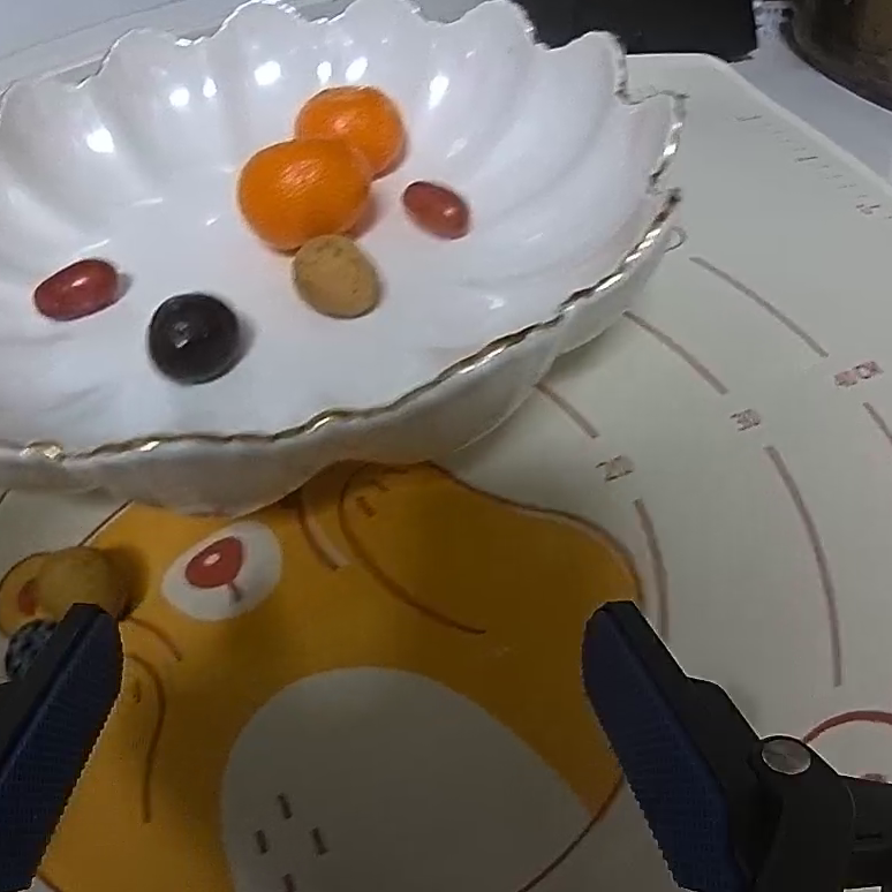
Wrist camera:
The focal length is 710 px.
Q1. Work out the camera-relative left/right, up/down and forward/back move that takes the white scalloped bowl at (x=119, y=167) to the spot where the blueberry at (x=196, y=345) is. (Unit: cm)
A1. right: 6.2 cm; down: 9.5 cm; back: 9.9 cm

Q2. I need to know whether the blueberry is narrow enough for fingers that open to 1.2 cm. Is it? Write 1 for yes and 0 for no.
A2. 0

